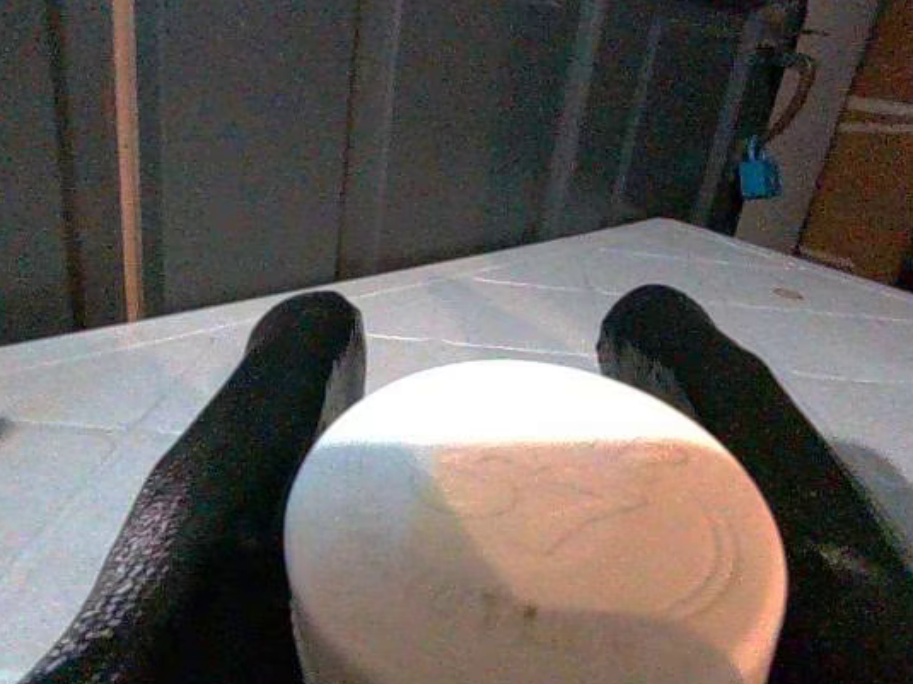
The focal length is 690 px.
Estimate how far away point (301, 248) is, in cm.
44.4
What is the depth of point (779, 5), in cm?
78.9
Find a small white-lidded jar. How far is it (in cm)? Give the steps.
Pixel: (535, 521)
Edges: (285, 527), (777, 527)
Apparent span = 777 − 285 = 492 px
Physical span ≈ 4.1 cm
Distance = focal length × physical span / apparent span = 690 × 4.1 / 492 = 5.7 cm
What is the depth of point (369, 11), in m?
0.421
